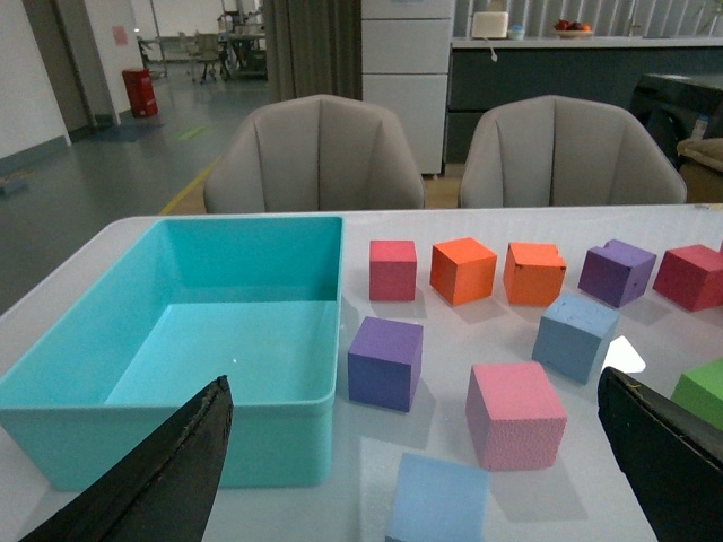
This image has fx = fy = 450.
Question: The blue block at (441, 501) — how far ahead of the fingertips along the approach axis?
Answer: Roughly 9.4 centimeters.

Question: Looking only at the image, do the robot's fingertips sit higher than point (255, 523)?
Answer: Yes.

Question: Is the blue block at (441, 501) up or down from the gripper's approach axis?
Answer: It's down in the gripper's frame.

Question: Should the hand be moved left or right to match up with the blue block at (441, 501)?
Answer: Easy: right.

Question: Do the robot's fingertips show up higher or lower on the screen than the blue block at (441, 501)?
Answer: The robot's fingertips are higher in the image.

